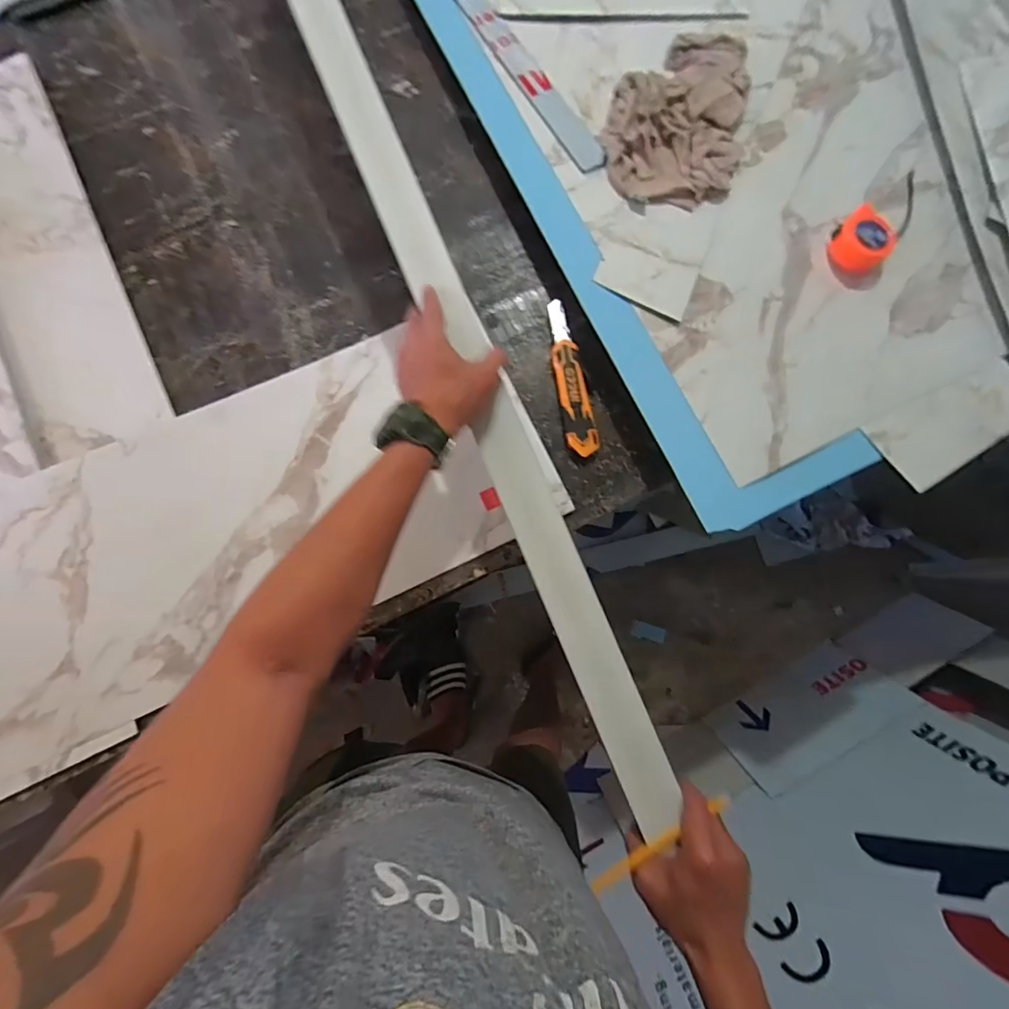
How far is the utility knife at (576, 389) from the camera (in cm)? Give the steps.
Edge pixels: (552, 300), (586, 460)
Real size parallel to the image plane: about 20.2 cm
Size in pixels = sqrt((586 - 552)^2 + (460 - 300)^2) = 164 px
Focal length: about 500 px
Depth = focal length * real size / size in pixels = 500 * 20.2 / 164 = 61.6 cm
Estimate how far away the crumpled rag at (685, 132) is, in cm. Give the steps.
Edge pixels: (682, 33), (683, 209)
Real size parallel to the image plane: about 23.9 cm
Size in pixels = sqrt((683 - 682)^2 + (209 - 33)^2) = 176 px
Depth = focal length * real size / size in pixels = 500 * 23.9 / 176 = 67.9 cm
